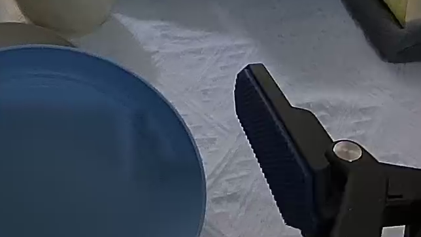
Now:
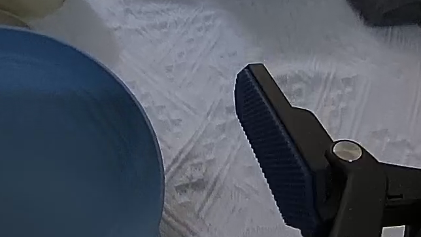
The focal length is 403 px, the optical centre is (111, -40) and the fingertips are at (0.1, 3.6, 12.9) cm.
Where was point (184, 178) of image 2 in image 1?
[219, 191]
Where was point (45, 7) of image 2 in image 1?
[86, 27]
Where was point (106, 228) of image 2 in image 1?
[154, 232]
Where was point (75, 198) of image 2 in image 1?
[123, 206]
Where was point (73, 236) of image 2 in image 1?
out of view
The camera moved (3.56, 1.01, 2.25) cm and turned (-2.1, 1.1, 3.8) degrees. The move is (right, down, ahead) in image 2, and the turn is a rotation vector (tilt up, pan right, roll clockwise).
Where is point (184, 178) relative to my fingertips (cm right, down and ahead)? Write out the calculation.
Match in image 1: (219, 191)
Lens distortion: too large to triangulate
Depth by eye: about 22.7 cm
Right of the camera: about 4.6 cm
Down from the camera: about 13.9 cm
From the fingertips = (right, down, depth) - fingertips = (4.6, 13.9, 22.7) - (0.1, 3.6, 12.9) = (4.5, 10.3, 9.8) cm
Between the fingers? no
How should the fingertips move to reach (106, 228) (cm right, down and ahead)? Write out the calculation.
Match in image 1: (154, 232)
Lens distortion: too large to triangulate
Depth by eye: about 18.3 cm
Right of the camera: about -0.3 cm
Down from the camera: about 14.5 cm
From the fingertips = (right, down, depth) - fingertips = (-0.3, 14.5, 18.3) - (0.1, 3.6, 12.9) = (-0.4, 10.9, 5.4) cm
Between the fingers? no
